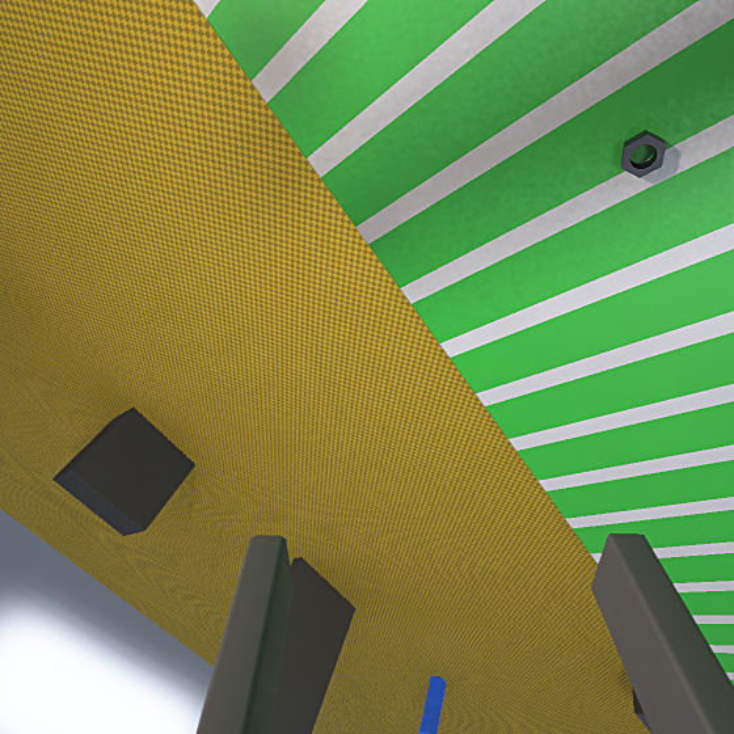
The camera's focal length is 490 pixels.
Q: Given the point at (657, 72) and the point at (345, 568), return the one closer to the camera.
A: point at (657, 72)
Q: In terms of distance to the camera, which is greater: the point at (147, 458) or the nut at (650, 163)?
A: point at (147, 458)
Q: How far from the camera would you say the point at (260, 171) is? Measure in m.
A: 1.25
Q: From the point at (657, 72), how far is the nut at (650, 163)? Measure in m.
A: 0.04
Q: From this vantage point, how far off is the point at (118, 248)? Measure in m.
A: 1.58
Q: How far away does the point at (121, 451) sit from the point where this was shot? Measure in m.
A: 2.04
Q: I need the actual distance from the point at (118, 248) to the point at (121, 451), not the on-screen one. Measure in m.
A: 0.89
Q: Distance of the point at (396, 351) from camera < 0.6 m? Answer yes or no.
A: No
